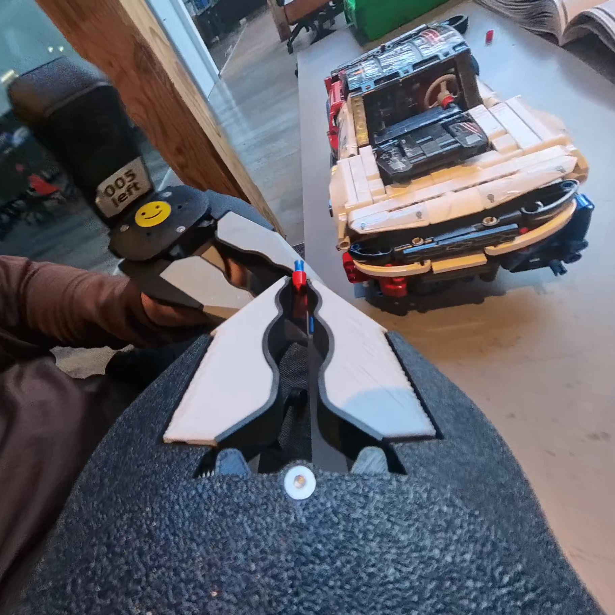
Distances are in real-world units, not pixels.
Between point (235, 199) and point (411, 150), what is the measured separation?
121 mm

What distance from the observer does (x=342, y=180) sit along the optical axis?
175 millimetres

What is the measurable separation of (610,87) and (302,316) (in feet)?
1.063

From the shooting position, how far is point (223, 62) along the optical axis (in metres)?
4.837

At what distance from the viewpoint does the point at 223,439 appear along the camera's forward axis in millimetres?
62

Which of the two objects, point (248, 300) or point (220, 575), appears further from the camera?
point (248, 300)

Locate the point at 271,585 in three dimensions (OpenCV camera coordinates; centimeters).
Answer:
(-0.5, 4.1, 4.0)

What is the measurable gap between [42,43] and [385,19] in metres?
5.064

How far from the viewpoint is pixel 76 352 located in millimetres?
1528

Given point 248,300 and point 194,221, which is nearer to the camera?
point 248,300

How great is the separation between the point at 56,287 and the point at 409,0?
68.2 cm

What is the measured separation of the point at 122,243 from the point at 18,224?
5432 mm

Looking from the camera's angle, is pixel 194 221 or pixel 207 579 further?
pixel 194 221

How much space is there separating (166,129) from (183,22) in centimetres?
480.9

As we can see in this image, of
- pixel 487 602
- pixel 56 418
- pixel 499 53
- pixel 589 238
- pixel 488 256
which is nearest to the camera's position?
pixel 487 602

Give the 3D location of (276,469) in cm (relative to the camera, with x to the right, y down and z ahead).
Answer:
(-2.8, 14.8, 24.8)

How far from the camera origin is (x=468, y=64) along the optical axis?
0.169 meters

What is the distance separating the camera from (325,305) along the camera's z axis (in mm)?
112

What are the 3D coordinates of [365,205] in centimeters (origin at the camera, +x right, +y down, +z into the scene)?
(3.3, -5.9, 15.8)

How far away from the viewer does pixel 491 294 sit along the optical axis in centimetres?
17.4

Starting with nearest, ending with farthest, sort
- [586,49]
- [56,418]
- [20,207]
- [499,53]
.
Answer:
[56,418]
[586,49]
[499,53]
[20,207]

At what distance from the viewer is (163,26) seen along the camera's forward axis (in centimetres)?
339.1

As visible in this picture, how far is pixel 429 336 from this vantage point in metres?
0.174
